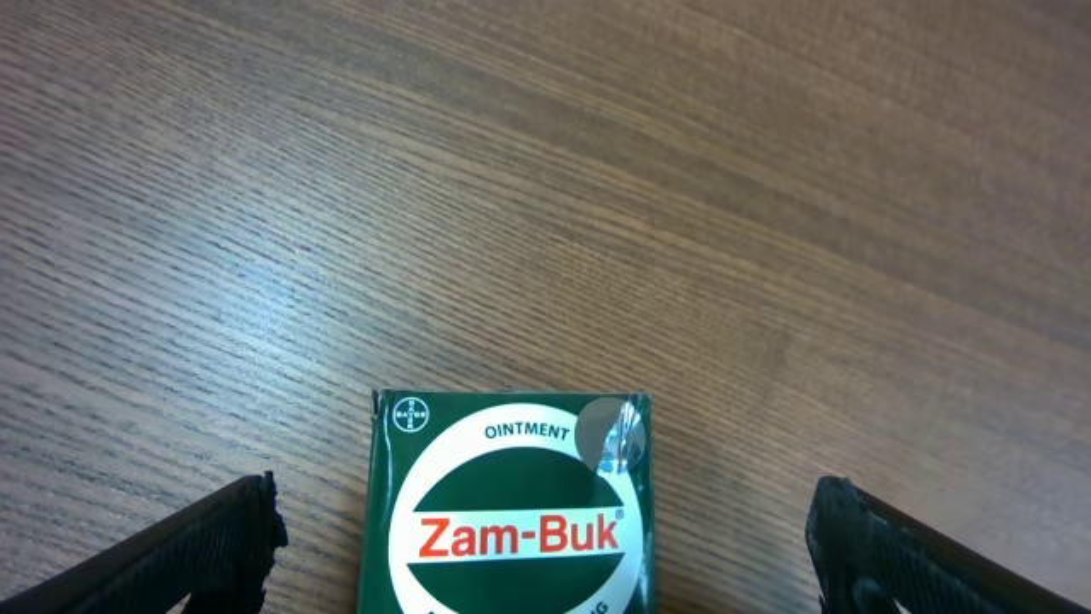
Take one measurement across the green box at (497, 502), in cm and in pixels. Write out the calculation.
Actual size ≈ 6.1 cm
Edges: (369, 502), (652, 502)
Size in pixels = 652 - 369 = 283 px
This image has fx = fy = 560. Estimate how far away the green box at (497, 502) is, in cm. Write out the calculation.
Depth = focal length * actual size / size in pixels = 560 * 6.1 / 283 = 12.1 cm
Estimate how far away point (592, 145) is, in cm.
17.3
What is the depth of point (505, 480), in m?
0.118
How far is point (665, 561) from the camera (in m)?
0.147
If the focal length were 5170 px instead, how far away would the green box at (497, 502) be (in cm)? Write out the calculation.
Depth = focal length * actual size / size in pixels = 5170 * 6.1 / 283 = 111.4 cm
